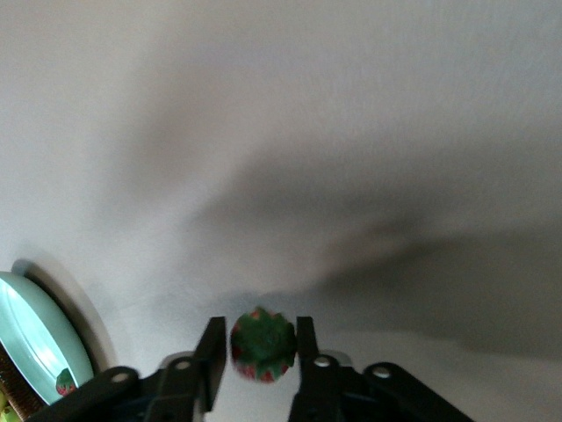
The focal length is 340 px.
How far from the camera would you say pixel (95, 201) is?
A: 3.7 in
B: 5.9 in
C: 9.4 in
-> C
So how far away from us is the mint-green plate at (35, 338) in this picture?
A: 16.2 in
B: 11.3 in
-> A
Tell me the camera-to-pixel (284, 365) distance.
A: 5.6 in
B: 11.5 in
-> A
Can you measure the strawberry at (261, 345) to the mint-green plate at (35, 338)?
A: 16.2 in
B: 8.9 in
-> A
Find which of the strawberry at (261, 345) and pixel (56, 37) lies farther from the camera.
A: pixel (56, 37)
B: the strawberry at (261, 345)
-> A
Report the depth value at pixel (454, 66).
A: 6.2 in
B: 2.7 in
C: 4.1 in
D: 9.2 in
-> C
